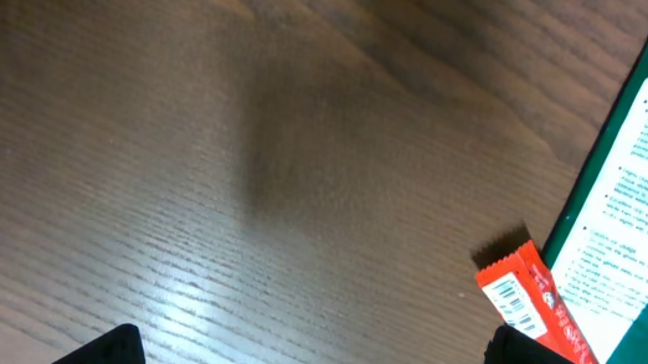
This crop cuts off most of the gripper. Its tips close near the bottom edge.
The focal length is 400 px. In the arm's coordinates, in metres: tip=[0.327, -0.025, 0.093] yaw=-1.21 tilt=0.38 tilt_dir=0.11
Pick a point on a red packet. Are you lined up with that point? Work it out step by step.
Red packet: at (514, 281)
Going straight down, the gripper lands at: (289, 256)
Gap right in the picture ≈ 0.107 m
Gap up in the picture ≈ -0.009 m
Picture right, in the arm's axes = (cos(yaw), sin(yaw)) = (cos(-1.21), sin(-1.21)) = (0.353, -0.936)
Picture up, in the arm's axes = (-sin(yaw), cos(yaw)) = (0.936, 0.353)
Move = gap right · picture right + gap up · picture up = 0.107 · (0.353, -0.936) + (-0.009) · (0.936, 0.353) = (0.029, -0.103) m
New position = tip + move = (0.327, -0.025) + (0.029, -0.103) = (0.356, -0.128) m
Length of the move = √(0.029² + (-0.103)²) = 0.107 m
Lined up (within 0.02 m)? 0.107 ≥ 0.02, so no
